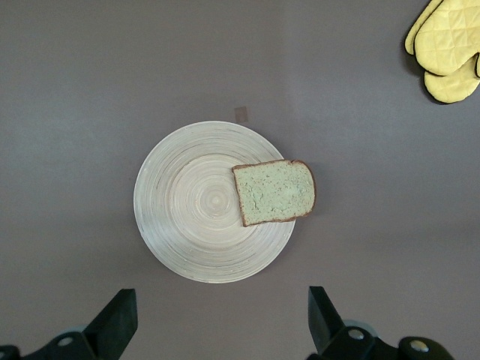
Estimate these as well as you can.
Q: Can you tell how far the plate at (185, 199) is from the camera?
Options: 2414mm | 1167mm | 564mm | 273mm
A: 564mm
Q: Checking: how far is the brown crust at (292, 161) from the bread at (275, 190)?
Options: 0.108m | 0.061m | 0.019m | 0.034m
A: 0.061m
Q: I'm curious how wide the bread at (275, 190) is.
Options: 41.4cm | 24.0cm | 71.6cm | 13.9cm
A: 13.9cm
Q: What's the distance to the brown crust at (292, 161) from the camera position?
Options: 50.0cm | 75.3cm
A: 50.0cm
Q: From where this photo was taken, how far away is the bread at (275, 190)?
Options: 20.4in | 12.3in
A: 20.4in
